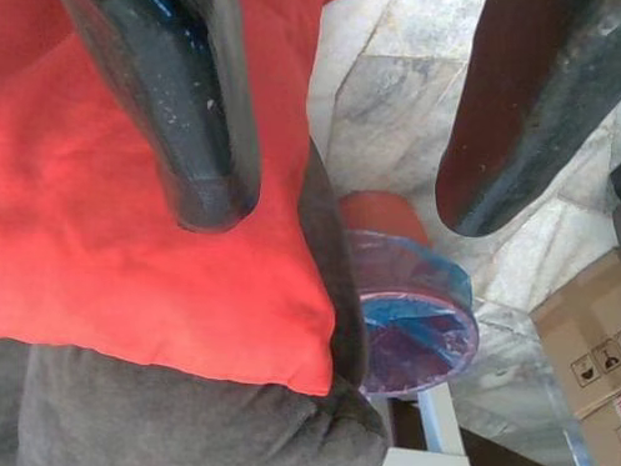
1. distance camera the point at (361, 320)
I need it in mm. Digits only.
461
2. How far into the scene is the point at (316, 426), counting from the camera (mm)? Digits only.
325
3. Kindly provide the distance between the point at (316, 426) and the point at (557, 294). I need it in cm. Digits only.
87.3
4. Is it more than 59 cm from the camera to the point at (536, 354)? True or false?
True
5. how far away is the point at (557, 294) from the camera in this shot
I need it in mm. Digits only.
1031
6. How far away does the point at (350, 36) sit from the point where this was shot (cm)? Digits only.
66.8
